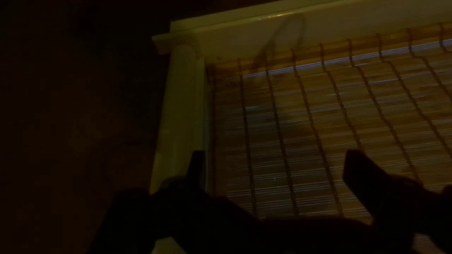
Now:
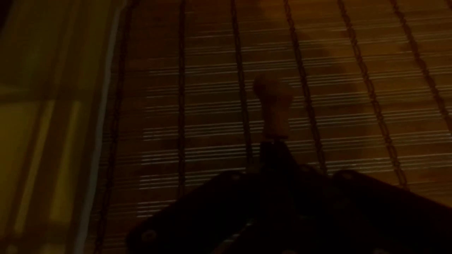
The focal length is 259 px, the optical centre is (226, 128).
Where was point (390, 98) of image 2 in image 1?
hidden
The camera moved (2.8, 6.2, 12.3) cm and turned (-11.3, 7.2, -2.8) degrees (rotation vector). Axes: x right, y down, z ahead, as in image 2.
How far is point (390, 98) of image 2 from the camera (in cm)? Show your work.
In image 1: hidden, so can't triangulate
Depth ≈ 21.8 cm
